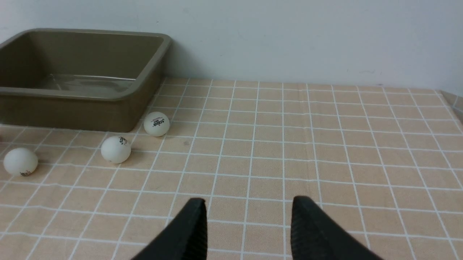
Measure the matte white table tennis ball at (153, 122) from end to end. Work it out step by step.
Physical size ~ 4.0 cm
Edge pixels: (144, 119), (168, 128)
Apparent size = sqrt((168 - 144)**2 + (128 - 119)**2) = 26 px
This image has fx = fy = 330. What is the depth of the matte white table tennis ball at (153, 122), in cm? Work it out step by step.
Distance = focal length * physical size / apparent size = 330 * 4.0 / 26 = 50.8 cm
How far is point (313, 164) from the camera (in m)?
0.48
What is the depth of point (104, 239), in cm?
38.8
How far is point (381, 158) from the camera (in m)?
0.49
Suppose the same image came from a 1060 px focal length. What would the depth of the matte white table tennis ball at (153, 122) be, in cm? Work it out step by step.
Distance = focal length * physical size / apparent size = 1060 * 4.0 / 26 = 163.1 cm
